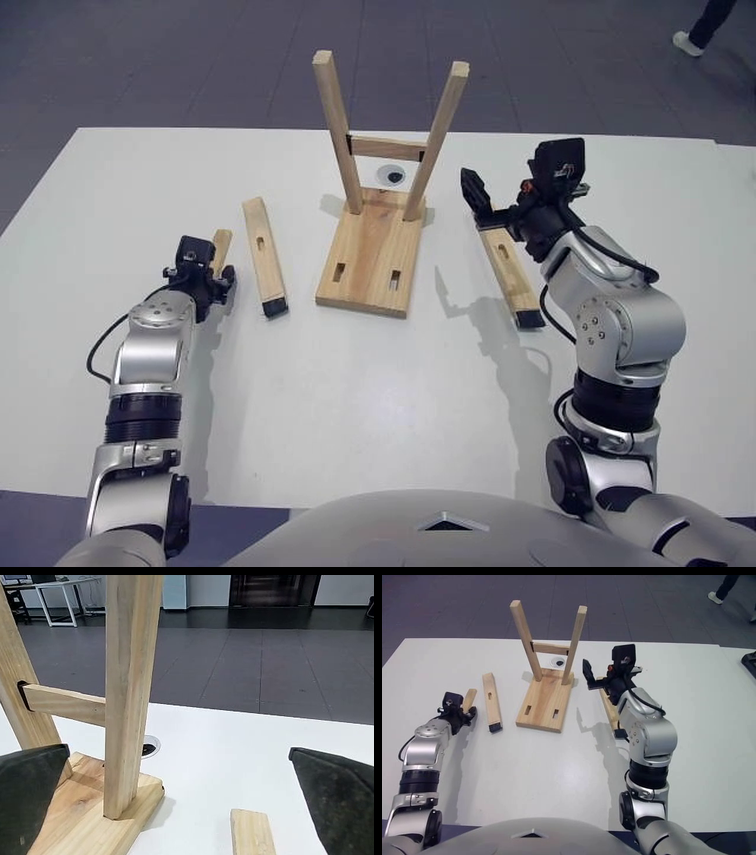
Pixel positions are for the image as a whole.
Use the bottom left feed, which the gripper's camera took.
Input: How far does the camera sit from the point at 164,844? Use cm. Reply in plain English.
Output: About 22.2 centimeters.
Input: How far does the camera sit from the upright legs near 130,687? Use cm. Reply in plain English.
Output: About 15.2 centimeters.
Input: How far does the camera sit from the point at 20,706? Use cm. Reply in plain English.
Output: About 21.8 centimeters.
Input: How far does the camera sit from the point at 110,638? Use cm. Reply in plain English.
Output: About 14.0 centimeters.
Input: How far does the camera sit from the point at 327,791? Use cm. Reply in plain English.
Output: About 7.2 centimeters.
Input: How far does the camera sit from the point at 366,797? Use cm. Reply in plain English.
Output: About 5.8 centimeters.
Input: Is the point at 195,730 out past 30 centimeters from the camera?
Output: Yep
